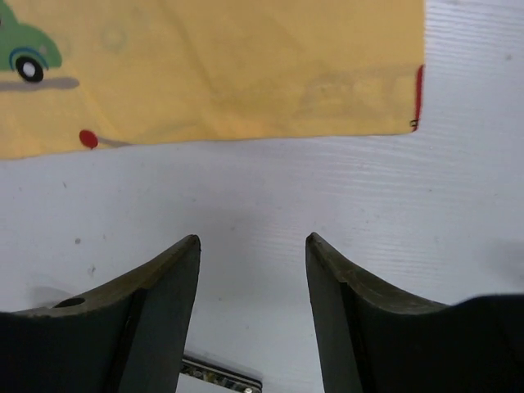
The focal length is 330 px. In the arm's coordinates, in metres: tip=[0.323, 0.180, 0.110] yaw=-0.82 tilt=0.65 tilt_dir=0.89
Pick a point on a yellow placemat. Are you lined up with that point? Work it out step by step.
Yellow placemat: pixel (126, 71)
Spot straight below the gripper: (269, 199)
Error right in the image: about -0.092 m
Error up in the image: about 0.087 m
Image right, in the arm's axes = (cos(yaw), sin(yaw)) = (cos(-0.82), sin(-0.82)) = (0.682, -0.731)
Image up, in the arm's axes = (-sin(yaw), cos(yaw)) = (0.731, 0.682)
Move = error right * image right + error up * image up = -0.092 * (0.682, -0.731) + 0.087 * (0.731, 0.682) = (0.001, 0.127) m
New position = tip + move = (0.323, 0.180) + (0.001, 0.127) = (0.324, 0.307) m
Length of the move = sqrt(0.001^2 + 0.127^2) = 0.127 m
Lined up (within 0.02 m)? 0.127 >= 0.02, so no
